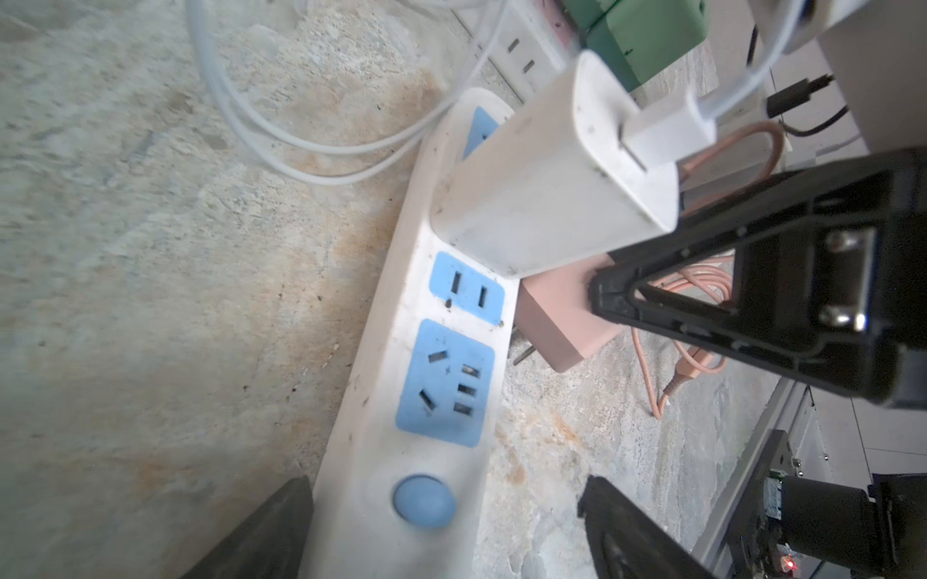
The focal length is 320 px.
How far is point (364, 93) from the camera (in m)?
0.141
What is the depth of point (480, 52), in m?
0.184
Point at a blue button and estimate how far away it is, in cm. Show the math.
Pixel: (423, 499)
Opposite edges: (396, 487), (453, 516)
Size in the image = √((453 − 396)² + (516 − 487)²) = 64 px
True size ≈ 1.9 cm
Distance from the camera = focal length × true size / size in the image = 320 × 1.9 / 64 = 9.5 cm
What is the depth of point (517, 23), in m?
0.169
